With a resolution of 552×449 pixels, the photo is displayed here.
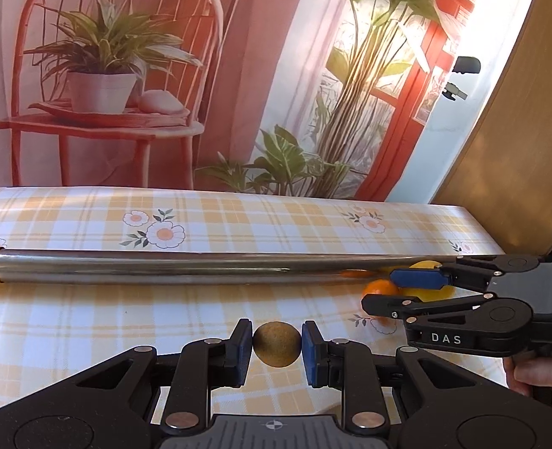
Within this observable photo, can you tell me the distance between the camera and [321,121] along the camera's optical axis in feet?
2.123

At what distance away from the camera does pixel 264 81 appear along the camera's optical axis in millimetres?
573

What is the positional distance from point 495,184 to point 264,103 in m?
0.517

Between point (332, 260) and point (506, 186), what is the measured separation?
52.4 cm

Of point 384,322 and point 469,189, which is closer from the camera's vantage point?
point 384,322

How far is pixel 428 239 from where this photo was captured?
1.419 ft

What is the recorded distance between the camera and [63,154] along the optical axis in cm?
55.1

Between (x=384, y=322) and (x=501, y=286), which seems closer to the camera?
(x=501, y=286)

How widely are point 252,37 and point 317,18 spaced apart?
0.127 m

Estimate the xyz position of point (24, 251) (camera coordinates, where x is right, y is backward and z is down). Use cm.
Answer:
(-20.4, -19.6, 1.7)

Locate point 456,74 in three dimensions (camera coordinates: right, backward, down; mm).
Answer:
(529, -751, -457)

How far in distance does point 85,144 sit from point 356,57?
1.877 feet

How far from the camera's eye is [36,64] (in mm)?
411

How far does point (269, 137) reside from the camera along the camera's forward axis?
657 mm

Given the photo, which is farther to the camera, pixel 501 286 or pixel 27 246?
pixel 27 246

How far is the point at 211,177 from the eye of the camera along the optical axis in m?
0.689

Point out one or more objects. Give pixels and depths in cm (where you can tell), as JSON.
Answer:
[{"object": "orange", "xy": [382, 290]}, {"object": "small round brown fruit", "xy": [277, 343], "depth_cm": 13.7}, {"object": "lemon", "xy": [435, 293]}]

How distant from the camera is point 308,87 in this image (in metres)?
0.594
